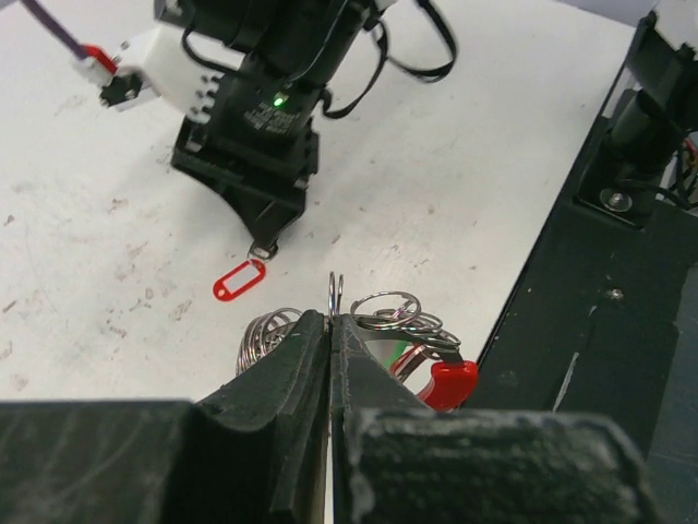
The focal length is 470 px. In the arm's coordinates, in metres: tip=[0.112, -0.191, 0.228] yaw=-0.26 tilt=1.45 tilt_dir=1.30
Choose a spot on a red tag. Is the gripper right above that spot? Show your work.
Red tag: at (248, 273)
Spot straight below the gripper: (323, 455)
Gap right in the image: about -0.070 m
Gap up in the image: about 0.146 m
Image right, in the arm's axes = (cos(yaw), sin(yaw)) = (cos(-0.26), sin(-0.26)) = (0.966, -0.257)
Image up, in the arm's axes = (-sin(yaw), cos(yaw)) = (0.257, 0.966)
Move = gap right * image right + gap up * image up = -0.070 * (0.966, -0.257) + 0.146 * (0.257, 0.966) = (-0.030, 0.159) m
Target = tip + move = (0.112, -0.191) + (-0.030, 0.159) = (0.082, -0.032) m
Distance to move = sqrt((-0.030)^2 + 0.159^2) = 0.162 m
Lined up (within 0.02 m)? 0.162 >= 0.02, so no
